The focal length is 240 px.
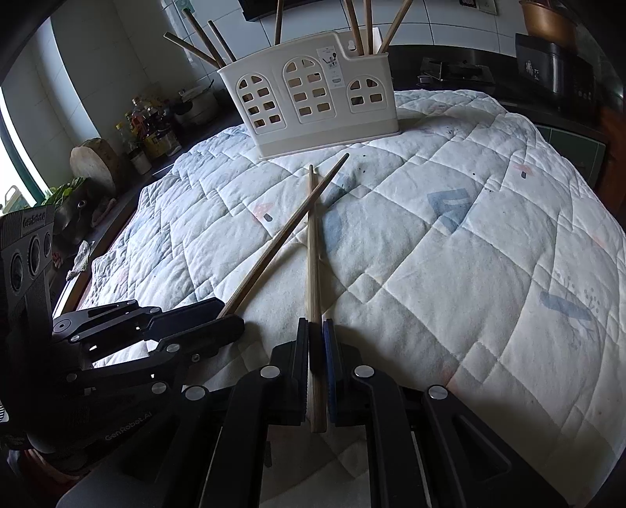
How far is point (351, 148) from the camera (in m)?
0.26

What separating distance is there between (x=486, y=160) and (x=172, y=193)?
0.45 meters

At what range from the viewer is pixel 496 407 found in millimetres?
75

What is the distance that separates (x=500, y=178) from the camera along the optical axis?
0.530 feet

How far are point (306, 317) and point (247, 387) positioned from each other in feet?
0.22

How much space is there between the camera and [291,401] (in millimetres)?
71

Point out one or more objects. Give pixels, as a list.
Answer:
- dark kitchen counter (502, 92)

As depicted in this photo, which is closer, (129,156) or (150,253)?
(150,253)

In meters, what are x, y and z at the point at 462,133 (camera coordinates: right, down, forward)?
(0.186, -0.164, 0.222)

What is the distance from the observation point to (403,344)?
113 millimetres

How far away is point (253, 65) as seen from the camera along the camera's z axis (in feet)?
0.63

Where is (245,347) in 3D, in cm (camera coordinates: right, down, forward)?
(-4.1, 5.0, 13.9)

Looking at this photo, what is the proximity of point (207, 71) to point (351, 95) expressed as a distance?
1.04 m

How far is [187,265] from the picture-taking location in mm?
207

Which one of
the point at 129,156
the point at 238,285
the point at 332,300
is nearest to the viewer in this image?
the point at 332,300

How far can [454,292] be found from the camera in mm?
121

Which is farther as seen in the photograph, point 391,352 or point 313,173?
point 313,173

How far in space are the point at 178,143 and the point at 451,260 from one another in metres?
0.93
